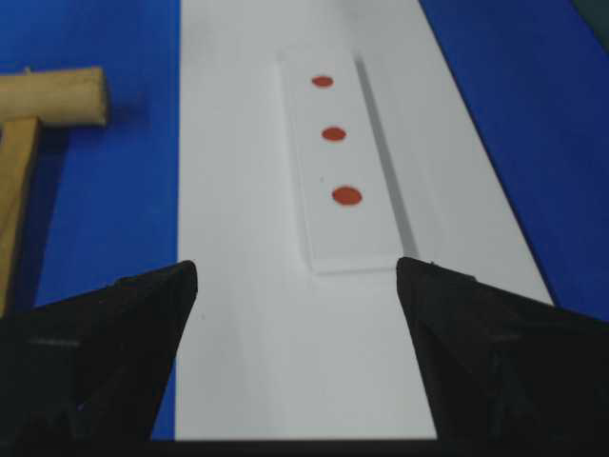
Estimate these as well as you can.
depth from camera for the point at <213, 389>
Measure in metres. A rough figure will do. 0.34
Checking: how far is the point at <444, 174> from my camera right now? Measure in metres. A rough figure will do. 0.44
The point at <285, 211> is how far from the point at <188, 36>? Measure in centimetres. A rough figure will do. 23
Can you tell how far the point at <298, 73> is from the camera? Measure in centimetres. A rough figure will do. 48
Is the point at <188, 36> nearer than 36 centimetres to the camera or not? no
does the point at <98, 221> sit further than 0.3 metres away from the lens yes
